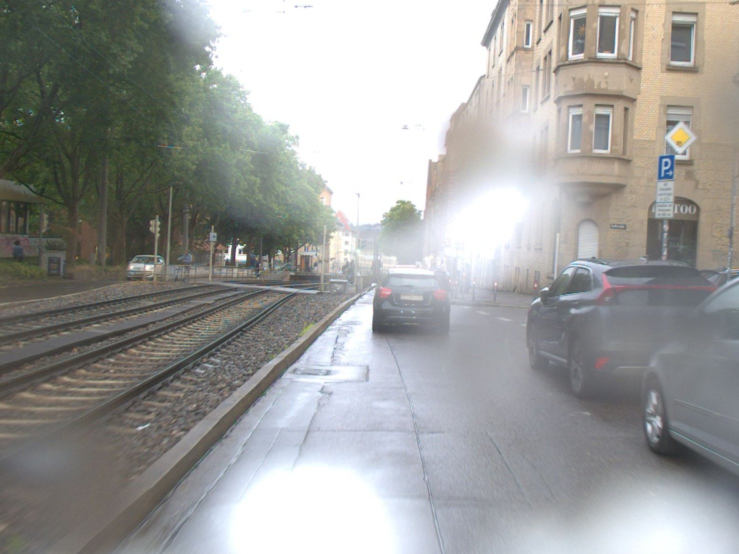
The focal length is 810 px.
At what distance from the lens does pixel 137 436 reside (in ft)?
22.7

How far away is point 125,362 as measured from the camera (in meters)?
12.4

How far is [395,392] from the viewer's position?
961 cm

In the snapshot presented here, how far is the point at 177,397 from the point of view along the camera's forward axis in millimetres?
8927

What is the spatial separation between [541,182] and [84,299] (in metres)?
21.7

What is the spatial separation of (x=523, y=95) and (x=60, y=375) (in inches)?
1527

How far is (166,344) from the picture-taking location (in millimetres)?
14905

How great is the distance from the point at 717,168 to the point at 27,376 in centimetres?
2730

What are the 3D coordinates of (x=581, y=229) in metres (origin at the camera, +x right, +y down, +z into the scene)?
(8.47, -1.80, 31.88)

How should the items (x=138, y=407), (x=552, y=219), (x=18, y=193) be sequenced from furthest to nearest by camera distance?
1. (x=18, y=193)
2. (x=552, y=219)
3. (x=138, y=407)

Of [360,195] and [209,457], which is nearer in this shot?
[209,457]

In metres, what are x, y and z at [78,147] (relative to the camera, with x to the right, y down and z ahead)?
(-16.03, -6.82, 45.53)

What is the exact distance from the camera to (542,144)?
128 feet

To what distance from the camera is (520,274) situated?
4390 cm

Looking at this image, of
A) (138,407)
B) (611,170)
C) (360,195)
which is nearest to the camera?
(138,407)

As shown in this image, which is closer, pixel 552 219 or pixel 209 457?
pixel 209 457

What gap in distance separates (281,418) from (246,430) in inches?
22.2

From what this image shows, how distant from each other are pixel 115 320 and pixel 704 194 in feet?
72.6

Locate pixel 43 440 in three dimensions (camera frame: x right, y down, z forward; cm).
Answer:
(-273, 131, 699)

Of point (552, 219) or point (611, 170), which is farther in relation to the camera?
point (552, 219)

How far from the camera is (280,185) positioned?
80.1 metres

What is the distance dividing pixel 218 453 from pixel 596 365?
4.67 metres

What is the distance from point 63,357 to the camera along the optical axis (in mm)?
12442
